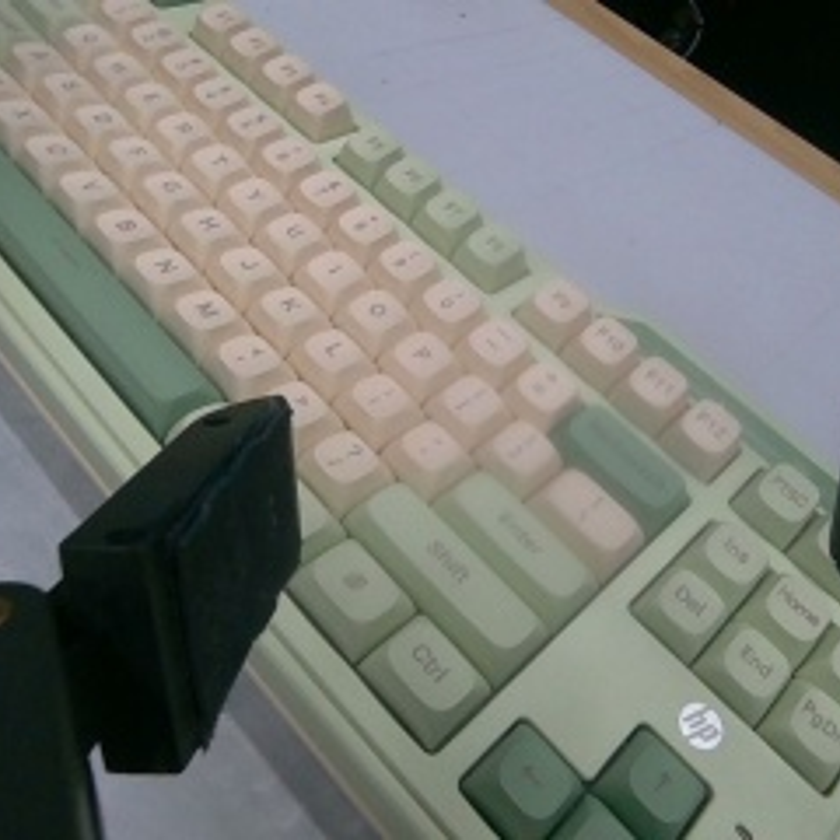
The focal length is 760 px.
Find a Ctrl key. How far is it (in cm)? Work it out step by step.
Position in the image: (428, 684)
Opposite edges: (389, 638), (462, 723)
Apparent size = √((462 − 389)² + (723 − 638)²) = 112 px
True size ≈ 2.2 cm
Depth = focal length × true size / apparent size = 760 × 2.2 / 112 = 14.9 cm
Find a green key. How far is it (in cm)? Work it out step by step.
Position in the image: (134, 355)
Opposite edges: (44, 303), (97, 258)
Apparent size = √((97 − 44)² + (303 − 258)²) = 70 px
True size ≈ 1.7 cm
Depth = focal length × true size / apparent size = 760 × 1.7 / 70 = 18.5 cm
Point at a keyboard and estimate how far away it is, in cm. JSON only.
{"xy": [575, 656], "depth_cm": 17.0}
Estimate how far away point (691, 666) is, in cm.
17.7
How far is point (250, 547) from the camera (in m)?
0.084
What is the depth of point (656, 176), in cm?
37.1
